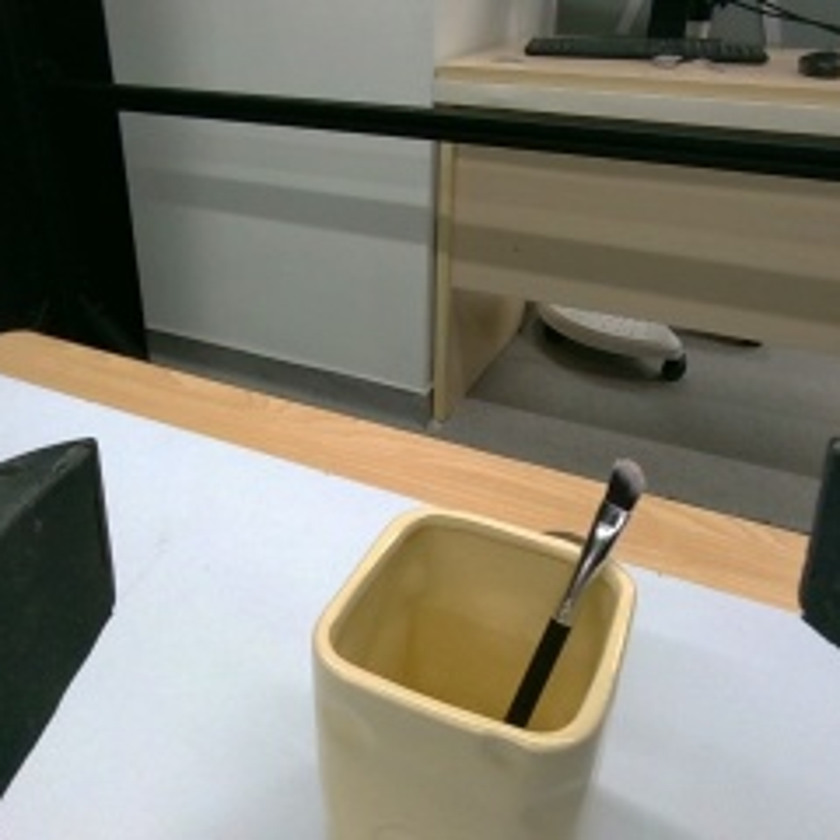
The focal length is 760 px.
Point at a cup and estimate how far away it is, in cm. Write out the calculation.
Pixel: (435, 775)
Opposite edges: (316, 675), (617, 675)
Size in the image = 617 - 316 = 301 px
Physical size ≈ 8.0 cm
Distance from the camera = focal length · physical size / size in the image = 760 · 8.0 / 301 = 20.2 cm
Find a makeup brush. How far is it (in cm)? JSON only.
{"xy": [624, 481], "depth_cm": 23.0}
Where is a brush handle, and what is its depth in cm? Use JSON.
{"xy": [547, 649], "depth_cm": 23.9}
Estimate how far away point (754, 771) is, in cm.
29.4
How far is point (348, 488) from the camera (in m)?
0.458
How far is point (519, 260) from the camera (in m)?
1.483
